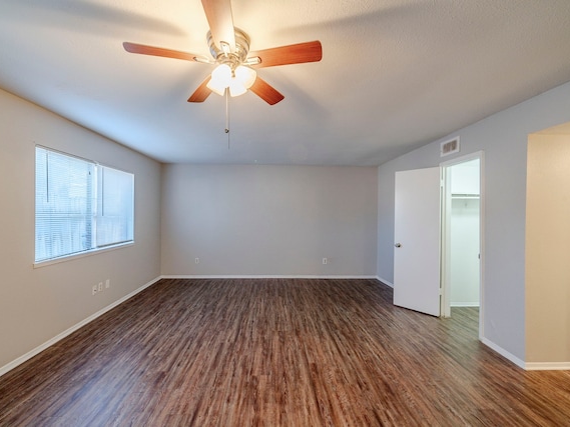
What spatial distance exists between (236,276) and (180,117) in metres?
3.62

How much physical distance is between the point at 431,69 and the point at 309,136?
1.69m

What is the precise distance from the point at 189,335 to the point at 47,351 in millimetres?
1372

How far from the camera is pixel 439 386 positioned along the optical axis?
205 cm

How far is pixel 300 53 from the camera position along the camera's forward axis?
1.26m

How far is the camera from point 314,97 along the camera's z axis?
7.08 ft

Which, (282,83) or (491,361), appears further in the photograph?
(491,361)

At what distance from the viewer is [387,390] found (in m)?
1.98

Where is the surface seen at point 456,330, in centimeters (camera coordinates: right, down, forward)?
(212, 146, 307)

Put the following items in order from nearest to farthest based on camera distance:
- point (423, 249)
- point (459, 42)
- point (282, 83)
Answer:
point (459, 42) → point (282, 83) → point (423, 249)

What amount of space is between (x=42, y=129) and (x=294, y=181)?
13.2 ft

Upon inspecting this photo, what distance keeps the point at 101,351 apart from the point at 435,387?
3.14 metres

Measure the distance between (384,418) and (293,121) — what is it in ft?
9.04

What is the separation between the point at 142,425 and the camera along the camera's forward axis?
1.57 m

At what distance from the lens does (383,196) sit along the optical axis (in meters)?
5.24

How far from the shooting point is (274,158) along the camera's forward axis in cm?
465

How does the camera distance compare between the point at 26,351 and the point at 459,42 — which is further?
the point at 26,351

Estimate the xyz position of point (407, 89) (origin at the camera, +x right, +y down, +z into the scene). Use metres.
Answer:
(1.00, -1.03, 2.02)

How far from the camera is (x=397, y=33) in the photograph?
55.4 inches

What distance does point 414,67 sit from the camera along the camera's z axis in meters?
1.72

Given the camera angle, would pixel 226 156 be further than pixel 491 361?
Yes

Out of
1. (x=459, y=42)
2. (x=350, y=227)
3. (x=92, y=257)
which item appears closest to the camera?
(x=459, y=42)

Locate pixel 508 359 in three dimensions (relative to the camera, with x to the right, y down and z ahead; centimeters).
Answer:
(219, 144, 246)
